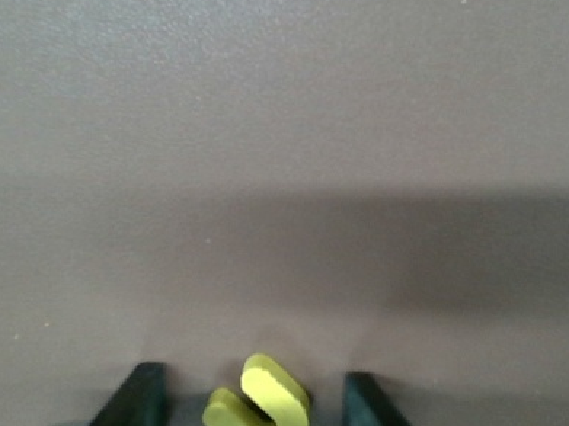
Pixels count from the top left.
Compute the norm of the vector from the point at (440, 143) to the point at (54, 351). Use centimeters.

11.7 cm

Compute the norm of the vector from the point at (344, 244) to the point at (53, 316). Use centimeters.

8.2 cm

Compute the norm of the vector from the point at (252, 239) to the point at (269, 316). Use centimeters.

2.1 cm

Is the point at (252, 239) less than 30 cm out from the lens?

Yes

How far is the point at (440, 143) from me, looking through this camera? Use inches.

5.4 in

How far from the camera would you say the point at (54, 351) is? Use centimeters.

15.8 cm

